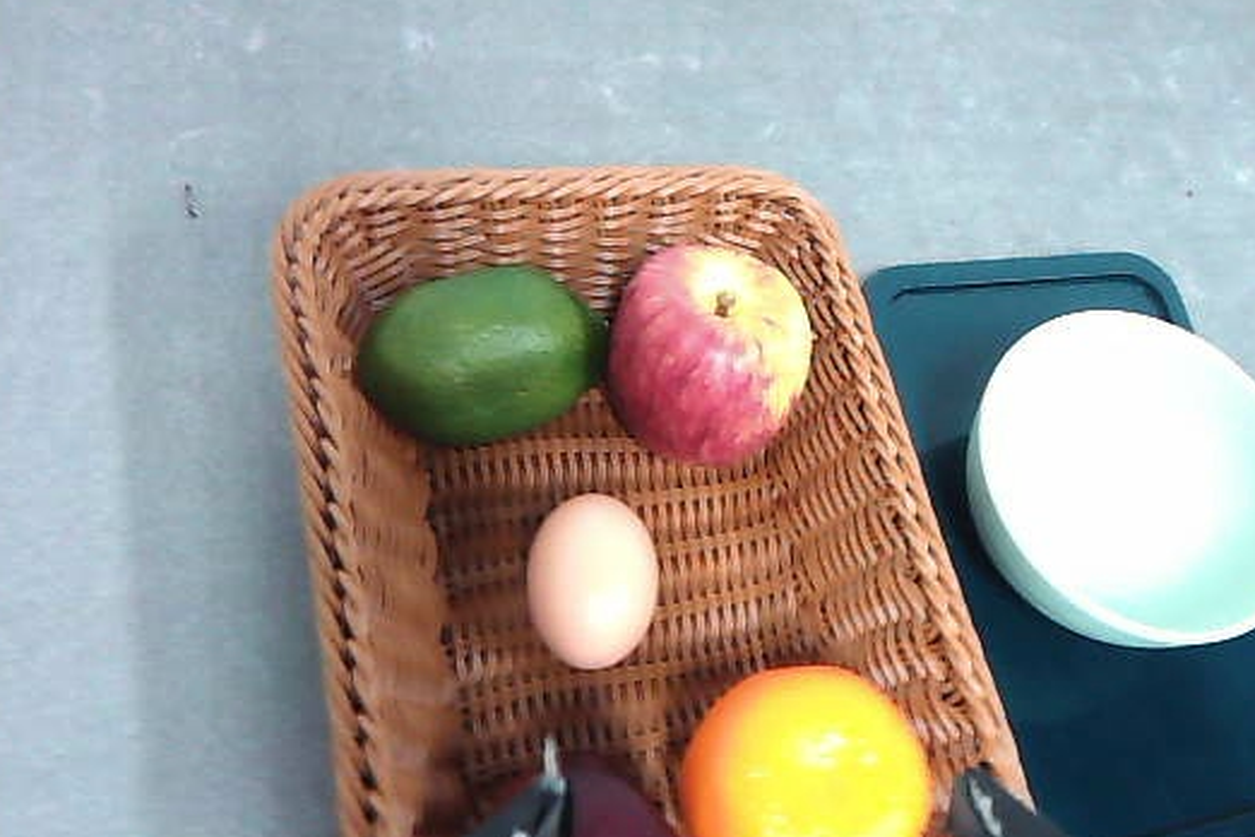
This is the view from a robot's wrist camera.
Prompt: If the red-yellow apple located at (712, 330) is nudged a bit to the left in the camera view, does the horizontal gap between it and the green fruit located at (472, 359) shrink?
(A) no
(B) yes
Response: B

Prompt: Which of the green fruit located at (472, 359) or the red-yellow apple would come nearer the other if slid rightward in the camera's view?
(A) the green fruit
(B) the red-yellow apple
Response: A

